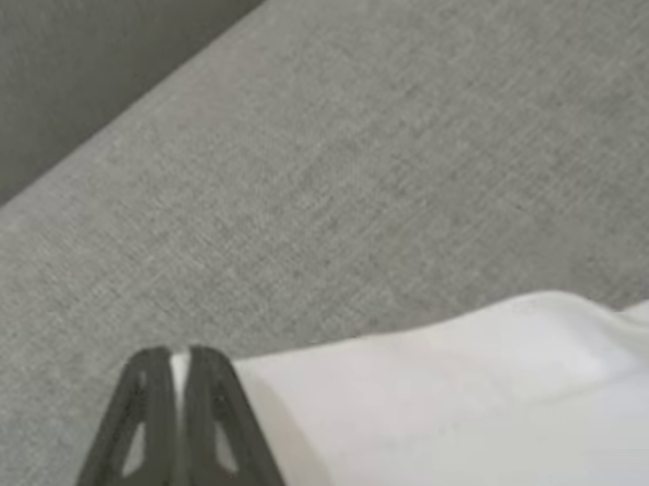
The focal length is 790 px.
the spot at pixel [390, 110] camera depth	0.175 metres
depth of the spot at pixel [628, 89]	0.173 metres
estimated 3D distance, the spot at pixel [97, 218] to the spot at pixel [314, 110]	0.053 metres
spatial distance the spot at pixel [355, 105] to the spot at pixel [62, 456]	0.096 metres
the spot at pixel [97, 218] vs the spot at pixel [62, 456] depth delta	0.026 metres
